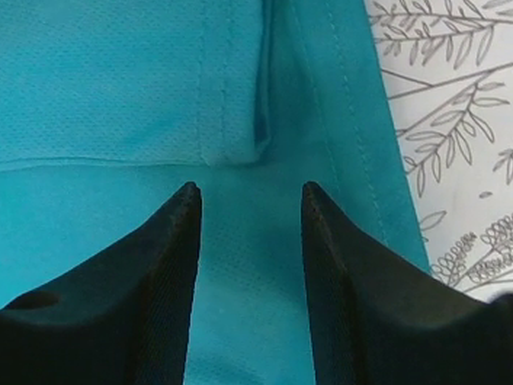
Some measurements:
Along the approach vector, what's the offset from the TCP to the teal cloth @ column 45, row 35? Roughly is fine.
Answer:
approximately 3 centimeters
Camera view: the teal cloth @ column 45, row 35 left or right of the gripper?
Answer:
left
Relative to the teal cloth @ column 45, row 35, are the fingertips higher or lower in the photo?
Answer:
lower
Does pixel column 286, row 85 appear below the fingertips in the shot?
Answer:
no
